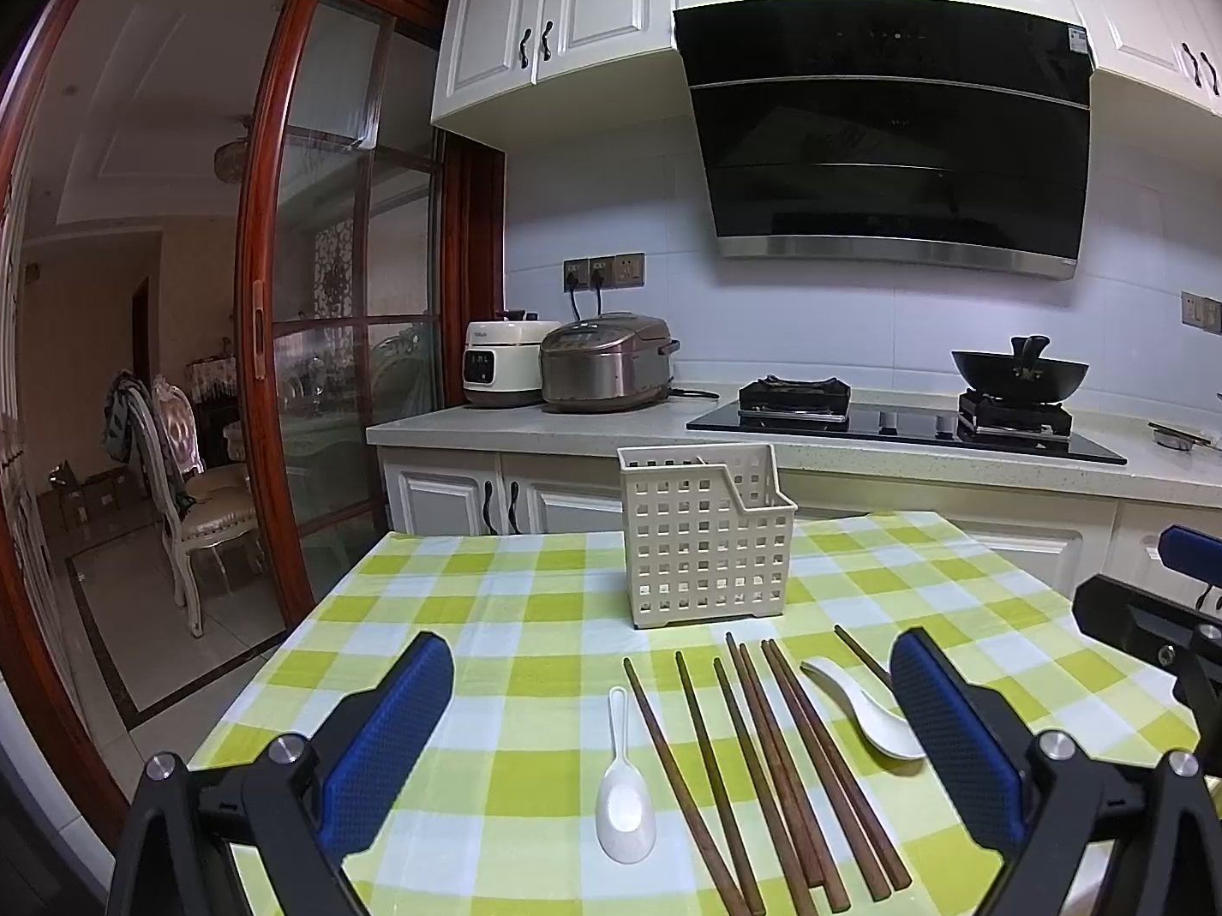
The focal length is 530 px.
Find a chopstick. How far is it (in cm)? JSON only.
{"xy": [739, 912], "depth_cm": 19.0}
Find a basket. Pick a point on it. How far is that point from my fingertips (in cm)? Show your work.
Where the fingertips would meet: pixel (672, 626), depth ≈ 13.1 cm
Basket: pixel (705, 513), depth ≈ 43.5 cm
Ahead = object depth - fingertip depth = 43.5 - 13.1 = 30.4 cm
Right of the fingertips ≈ 2.7 cm
Down from the fingertips ≈ -1.4 cm
Straight-line distance = √(ahead² + right² + down²) = √(30.4² + 2.7² + (-1.4)²) = 30.6 cm
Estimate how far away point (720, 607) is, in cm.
46.4
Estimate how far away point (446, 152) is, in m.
1.309
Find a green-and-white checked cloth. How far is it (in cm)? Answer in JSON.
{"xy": [486, 877], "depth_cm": 20.6}
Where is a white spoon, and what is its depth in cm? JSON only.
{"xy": [624, 823], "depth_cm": 23.5}
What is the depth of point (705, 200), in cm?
127.7
